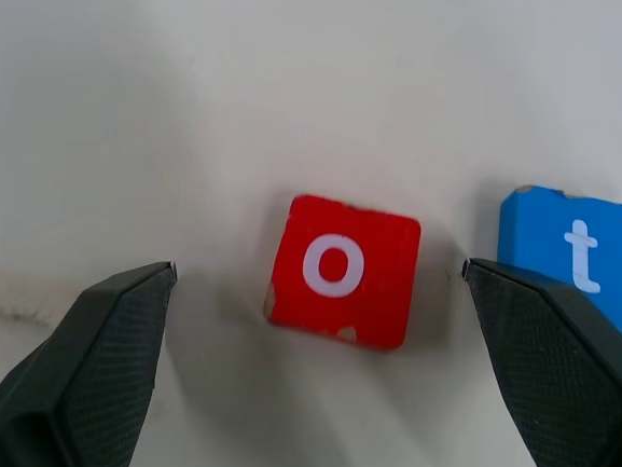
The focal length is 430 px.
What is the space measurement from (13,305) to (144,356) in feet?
0.16

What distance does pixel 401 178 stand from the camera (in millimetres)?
121

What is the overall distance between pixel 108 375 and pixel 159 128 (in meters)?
0.08

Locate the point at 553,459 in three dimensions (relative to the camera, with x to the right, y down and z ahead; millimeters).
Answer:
(40, 37, 69)

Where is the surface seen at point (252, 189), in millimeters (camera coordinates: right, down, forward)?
(-16, -12, 119)

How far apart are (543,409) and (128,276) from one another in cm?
8.0

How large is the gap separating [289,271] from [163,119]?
2.46 inches

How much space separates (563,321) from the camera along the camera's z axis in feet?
0.22

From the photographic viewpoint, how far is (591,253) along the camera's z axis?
4.29 inches

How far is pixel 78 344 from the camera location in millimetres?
62

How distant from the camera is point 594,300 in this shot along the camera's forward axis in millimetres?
105

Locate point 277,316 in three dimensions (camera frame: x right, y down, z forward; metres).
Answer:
(-0.008, 0.020, 0.101)

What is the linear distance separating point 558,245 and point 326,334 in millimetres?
64

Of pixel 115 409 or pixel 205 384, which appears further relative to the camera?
pixel 205 384

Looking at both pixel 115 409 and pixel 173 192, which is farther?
pixel 173 192

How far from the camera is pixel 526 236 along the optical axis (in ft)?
0.36

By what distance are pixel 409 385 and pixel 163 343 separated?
0.205 feet

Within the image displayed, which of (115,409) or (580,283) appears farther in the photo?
(580,283)

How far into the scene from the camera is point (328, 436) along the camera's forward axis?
0.10 m

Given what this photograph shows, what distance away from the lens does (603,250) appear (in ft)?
0.36

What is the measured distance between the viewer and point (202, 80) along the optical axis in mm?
132
